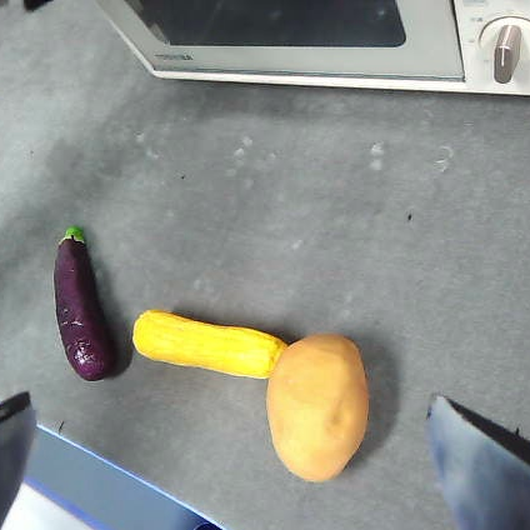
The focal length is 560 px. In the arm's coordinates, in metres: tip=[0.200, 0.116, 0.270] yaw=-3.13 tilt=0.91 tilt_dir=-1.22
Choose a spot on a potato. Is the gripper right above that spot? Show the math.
Potato: at (319, 408)
Going straight down, the gripper lands at: (392, 519)
Error right in the picture ≈ -0.027 m
Error up in the picture ≈ 0.055 m
Picture right, in the arm's axes = (cos(yaw), sin(yaw)) = (cos(-3.13), sin(-3.13)) = (-1.000, -0.012)
Picture up, in the arm's axes = (-sin(yaw), cos(yaw)) = (0.012, -1.000)
Move = error right × picture right + error up × picture up = -0.027 × (-1.000, -0.012) + 0.055 × (0.012, -1.000) = (0.028, -0.055) m
Target = tip + move = (0.200, 0.116) + (0.028, -0.055) = (0.228, 0.061) m
Length of the move = √(0.028² + (-0.055)²) = 0.062 m
Lined up (within 0.02 m)? 0.062 ≥ 0.02, so no
